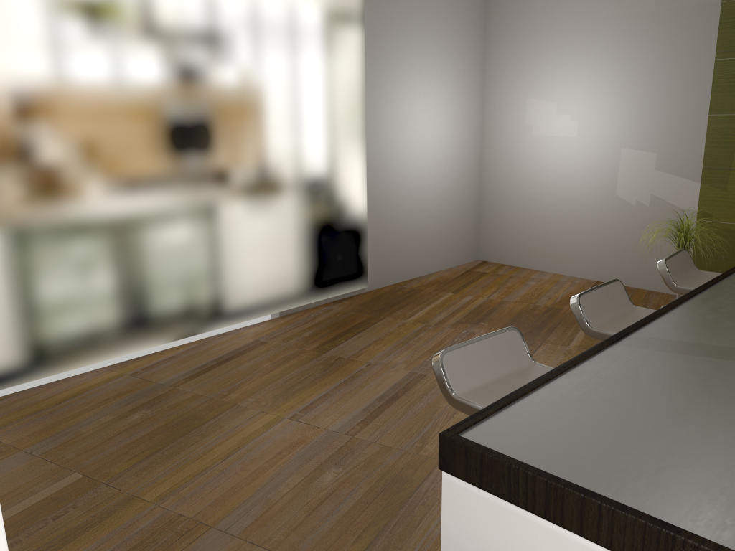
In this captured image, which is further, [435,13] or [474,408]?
[435,13]

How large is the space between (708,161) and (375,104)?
272 cm

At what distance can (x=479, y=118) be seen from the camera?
6.46 metres

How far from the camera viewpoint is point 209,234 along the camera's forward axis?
14.5ft

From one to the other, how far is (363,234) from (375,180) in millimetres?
486

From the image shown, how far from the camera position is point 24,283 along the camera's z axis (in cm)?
362

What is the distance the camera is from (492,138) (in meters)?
6.46

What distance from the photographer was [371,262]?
567 centimetres

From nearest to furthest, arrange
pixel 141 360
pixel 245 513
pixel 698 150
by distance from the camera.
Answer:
1. pixel 245 513
2. pixel 141 360
3. pixel 698 150

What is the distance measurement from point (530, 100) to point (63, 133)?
165 inches

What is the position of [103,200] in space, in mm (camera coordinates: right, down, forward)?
(-1603, -456, 3867)

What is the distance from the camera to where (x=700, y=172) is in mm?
5145

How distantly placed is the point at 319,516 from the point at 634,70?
4.60 meters

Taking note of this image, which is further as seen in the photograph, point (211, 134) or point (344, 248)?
point (344, 248)

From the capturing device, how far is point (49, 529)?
97.1 inches

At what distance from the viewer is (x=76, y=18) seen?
3.59 meters

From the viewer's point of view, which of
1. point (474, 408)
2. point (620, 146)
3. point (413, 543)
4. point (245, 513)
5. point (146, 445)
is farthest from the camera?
point (620, 146)

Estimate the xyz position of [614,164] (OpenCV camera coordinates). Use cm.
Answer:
(219, -98, 563)

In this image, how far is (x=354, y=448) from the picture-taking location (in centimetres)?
303

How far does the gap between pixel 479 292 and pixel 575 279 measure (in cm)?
105

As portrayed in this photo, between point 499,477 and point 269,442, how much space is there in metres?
2.47

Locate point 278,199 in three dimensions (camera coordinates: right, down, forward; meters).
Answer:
(-0.67, -0.58, 4.80)

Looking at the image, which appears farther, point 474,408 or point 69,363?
point 69,363
